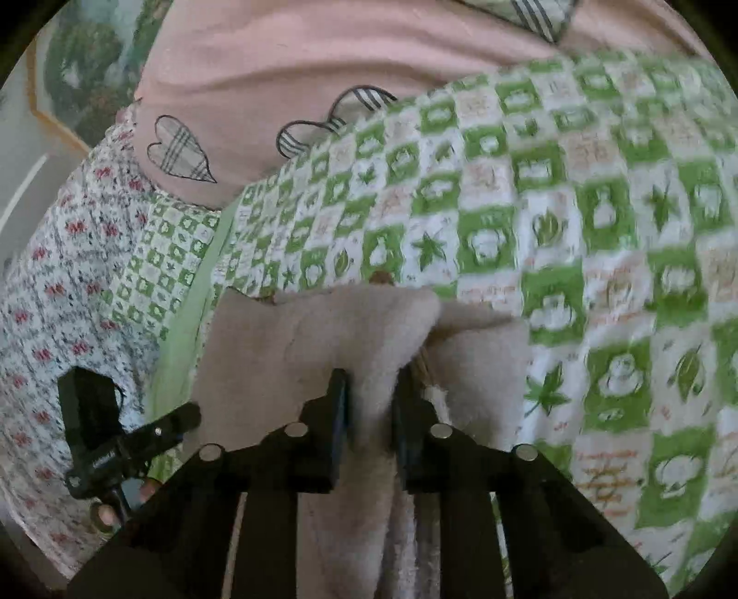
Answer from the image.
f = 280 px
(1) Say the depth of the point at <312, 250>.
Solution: 27 cm
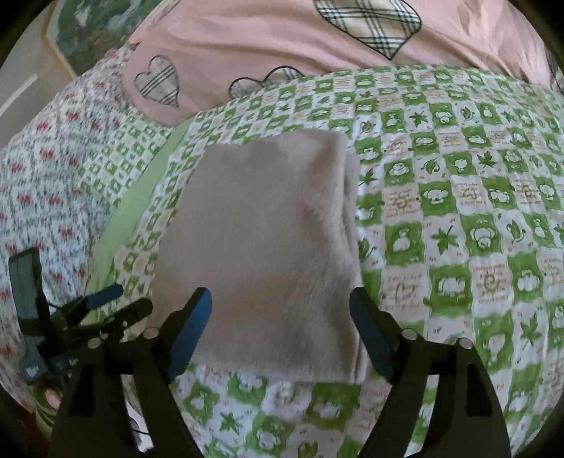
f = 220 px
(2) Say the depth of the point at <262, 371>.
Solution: 14 cm
